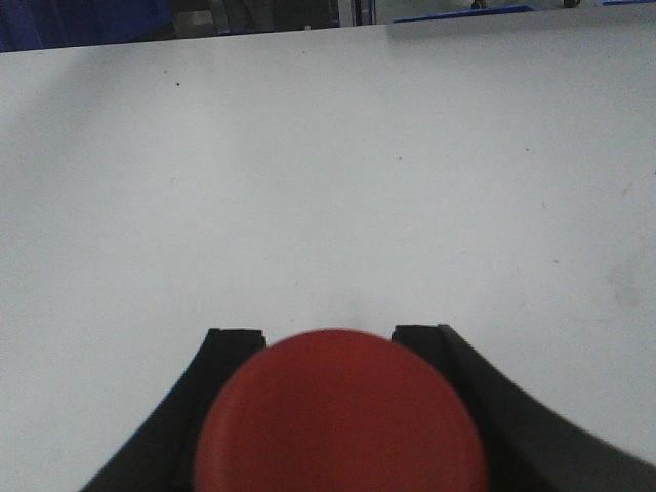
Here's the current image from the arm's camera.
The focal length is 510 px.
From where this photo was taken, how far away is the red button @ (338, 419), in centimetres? Around 7.6cm.
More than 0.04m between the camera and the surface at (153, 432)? Yes.
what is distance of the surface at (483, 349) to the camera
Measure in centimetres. Around 14.9cm.
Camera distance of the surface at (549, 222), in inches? Around 7.2in.
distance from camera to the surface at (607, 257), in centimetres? Around 16.9cm.
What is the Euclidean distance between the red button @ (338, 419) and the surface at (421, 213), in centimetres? Around 12.8cm.
